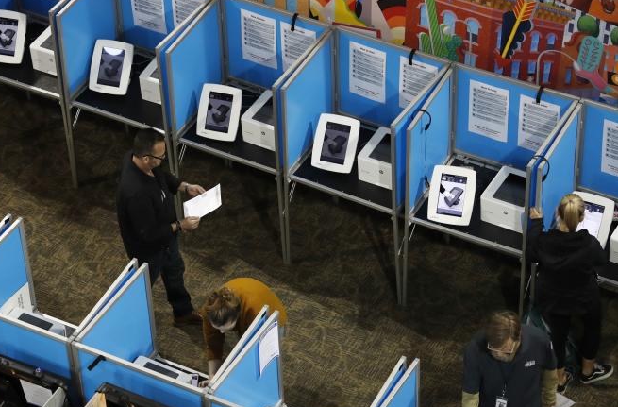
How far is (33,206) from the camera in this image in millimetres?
8485

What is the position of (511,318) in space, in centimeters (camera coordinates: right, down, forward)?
(81, 46, 565)

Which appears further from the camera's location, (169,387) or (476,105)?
(476,105)

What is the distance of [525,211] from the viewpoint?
714cm

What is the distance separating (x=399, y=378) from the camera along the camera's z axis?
5.89 m

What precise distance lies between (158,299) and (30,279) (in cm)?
118

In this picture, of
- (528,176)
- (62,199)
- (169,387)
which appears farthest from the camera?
(62,199)

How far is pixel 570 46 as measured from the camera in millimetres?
7396

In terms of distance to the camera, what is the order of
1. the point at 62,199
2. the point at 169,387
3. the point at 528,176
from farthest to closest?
the point at 62,199, the point at 528,176, the point at 169,387

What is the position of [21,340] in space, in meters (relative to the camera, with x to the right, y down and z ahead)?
(-1.29, 0.61, 6.24)

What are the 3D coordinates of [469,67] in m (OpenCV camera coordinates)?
(0.86, -0.73, 7.50)

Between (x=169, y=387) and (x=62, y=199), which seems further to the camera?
(x=62, y=199)

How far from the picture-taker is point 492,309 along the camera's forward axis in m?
7.72

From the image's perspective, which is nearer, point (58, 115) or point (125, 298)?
point (125, 298)

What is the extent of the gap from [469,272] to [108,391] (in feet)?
8.80

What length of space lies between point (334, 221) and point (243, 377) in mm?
2473

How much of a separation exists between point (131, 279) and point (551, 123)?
8.24ft

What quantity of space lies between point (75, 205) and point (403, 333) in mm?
2229

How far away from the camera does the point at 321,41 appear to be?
7.78 meters

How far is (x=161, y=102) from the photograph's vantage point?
320 inches

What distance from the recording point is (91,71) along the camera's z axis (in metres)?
8.40

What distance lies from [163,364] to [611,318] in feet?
8.61

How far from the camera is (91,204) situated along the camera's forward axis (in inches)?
335
